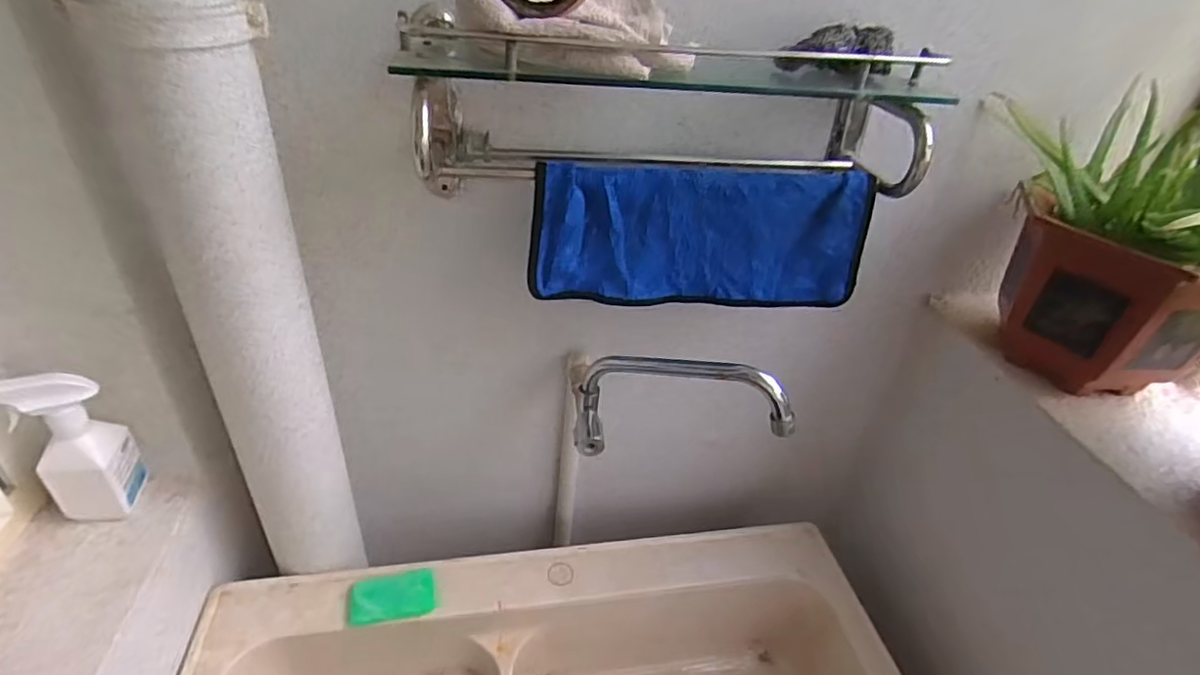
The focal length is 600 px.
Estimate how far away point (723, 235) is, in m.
0.599
